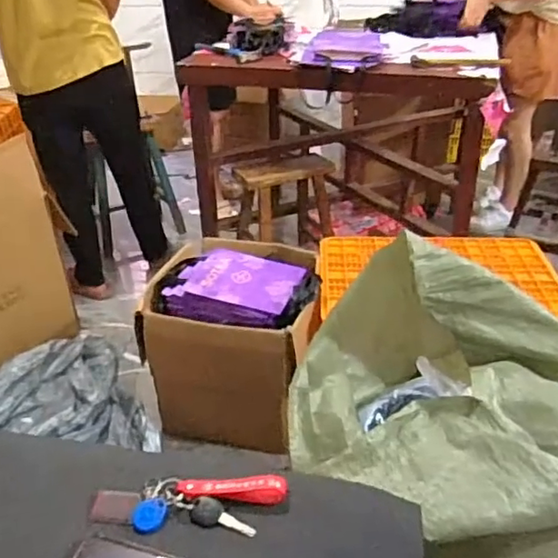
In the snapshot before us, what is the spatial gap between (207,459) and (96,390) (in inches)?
18.03

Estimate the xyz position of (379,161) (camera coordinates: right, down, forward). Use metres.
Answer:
(0.438, -0.513, 2.542)

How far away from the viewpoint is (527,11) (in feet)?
7.023

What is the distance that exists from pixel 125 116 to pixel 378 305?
143.8 centimetres

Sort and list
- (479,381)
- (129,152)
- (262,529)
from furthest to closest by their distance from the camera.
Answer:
1. (129,152)
2. (479,381)
3. (262,529)

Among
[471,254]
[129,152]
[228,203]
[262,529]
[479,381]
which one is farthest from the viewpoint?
[228,203]

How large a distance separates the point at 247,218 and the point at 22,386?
3.065ft

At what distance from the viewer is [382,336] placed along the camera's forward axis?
1.090 meters

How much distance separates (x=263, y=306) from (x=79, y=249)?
3.685 ft

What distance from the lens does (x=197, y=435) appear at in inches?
63.18

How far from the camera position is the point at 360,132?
2520 millimetres

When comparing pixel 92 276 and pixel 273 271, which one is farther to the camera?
pixel 92 276

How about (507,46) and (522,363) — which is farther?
(507,46)

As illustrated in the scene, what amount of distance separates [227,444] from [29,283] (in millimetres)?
787

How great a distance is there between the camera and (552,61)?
2.164 meters

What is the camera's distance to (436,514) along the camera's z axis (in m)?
0.767

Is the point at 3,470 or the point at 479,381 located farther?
the point at 479,381

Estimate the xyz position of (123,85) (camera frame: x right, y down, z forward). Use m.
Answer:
(-0.540, -0.670, 2.021)

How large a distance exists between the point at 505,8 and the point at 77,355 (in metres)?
1.992

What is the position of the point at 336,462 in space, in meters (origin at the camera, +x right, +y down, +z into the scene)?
(0.085, 0.269, 0.856)

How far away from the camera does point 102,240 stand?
2414 millimetres

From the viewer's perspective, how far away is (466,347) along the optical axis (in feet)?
3.464

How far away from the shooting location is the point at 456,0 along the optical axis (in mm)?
2155
